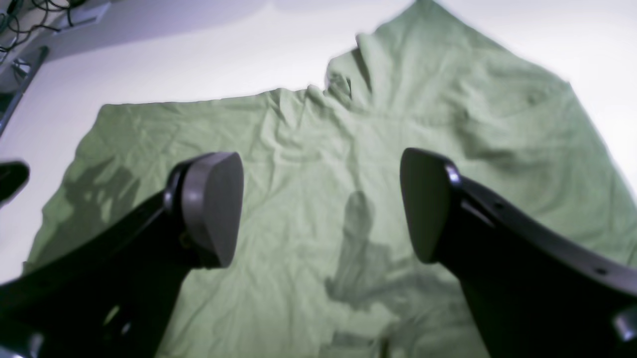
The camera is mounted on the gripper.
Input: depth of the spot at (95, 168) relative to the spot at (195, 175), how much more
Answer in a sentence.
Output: The difference in camera distance, the spot at (95, 168) minus the spot at (195, 175), is 314mm.
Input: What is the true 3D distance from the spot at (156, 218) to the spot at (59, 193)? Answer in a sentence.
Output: The distance of the spot at (156, 218) from the spot at (59, 193) is about 455mm.
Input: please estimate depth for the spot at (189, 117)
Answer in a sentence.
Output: Measured from the camera, the spot at (189, 117) is 387mm away.
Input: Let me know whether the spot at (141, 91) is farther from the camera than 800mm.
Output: No.
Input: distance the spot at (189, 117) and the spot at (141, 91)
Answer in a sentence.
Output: Going straight from the spot at (189, 117) to the spot at (141, 91) covers 131mm.
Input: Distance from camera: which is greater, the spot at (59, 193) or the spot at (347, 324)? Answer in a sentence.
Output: Looking at the spot at (59, 193) and the spot at (347, 324), the one further back is the spot at (59, 193).
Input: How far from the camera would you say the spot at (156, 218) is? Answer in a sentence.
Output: The spot at (156, 218) appears at a camera distance of 70mm.
